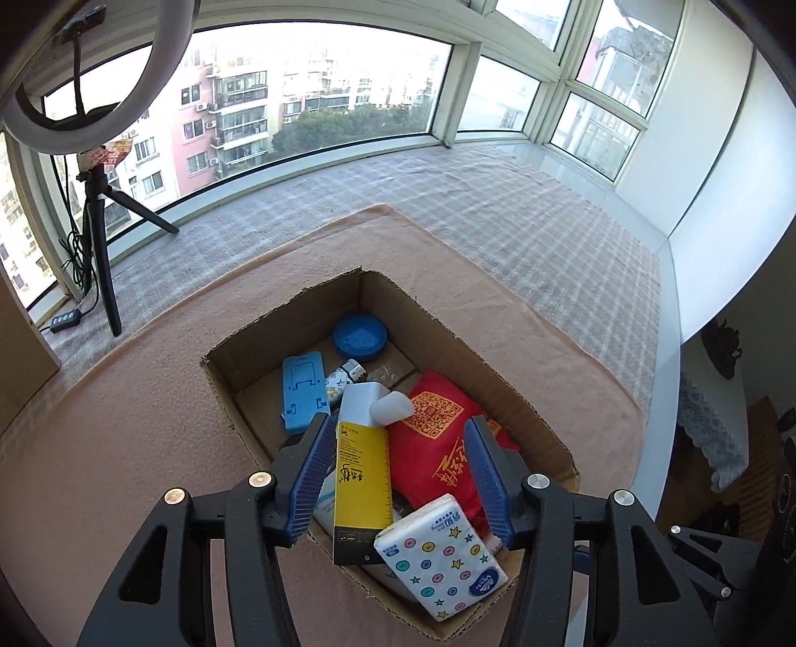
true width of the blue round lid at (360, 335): 4.9 centimetres
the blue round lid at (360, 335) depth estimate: 27.8 centimetres
